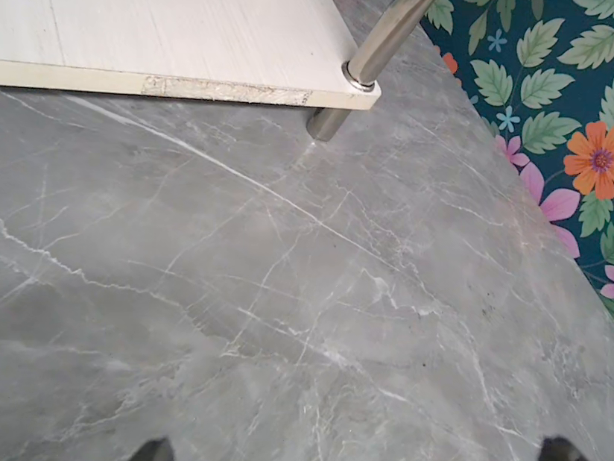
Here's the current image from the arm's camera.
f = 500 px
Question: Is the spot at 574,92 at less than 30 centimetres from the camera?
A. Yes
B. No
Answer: B

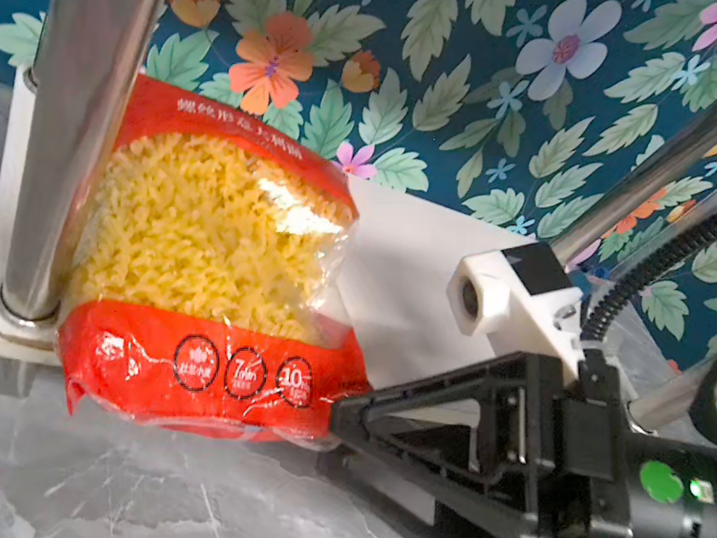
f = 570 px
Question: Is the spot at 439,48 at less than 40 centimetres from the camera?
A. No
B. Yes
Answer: A

